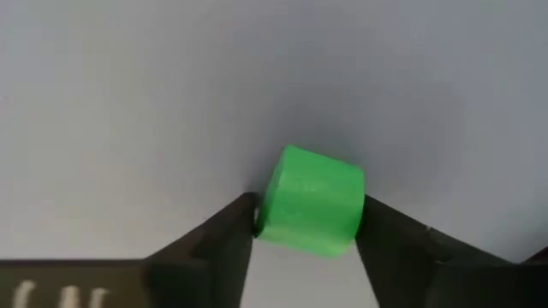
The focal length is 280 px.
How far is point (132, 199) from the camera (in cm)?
11.5
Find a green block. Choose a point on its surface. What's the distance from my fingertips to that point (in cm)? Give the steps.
Where the fingertips would meet: pixel (301, 202), depth ≈ 10.9 cm
Green block: pixel (309, 219), depth ≈ 8.8 cm
Ahead = object depth − fingertip depth = 8.8 − 10.9 = -2.1 cm
Right of the fingertips ≈ 0.0 cm
Down from the fingertips ≈ 0.2 cm
Total distance = √(ahead² + right² + down²) = √((-2.1)² + 0.0² + 0.2²) = 2.1 cm
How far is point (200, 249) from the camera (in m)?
0.062
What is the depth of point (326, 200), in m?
0.088
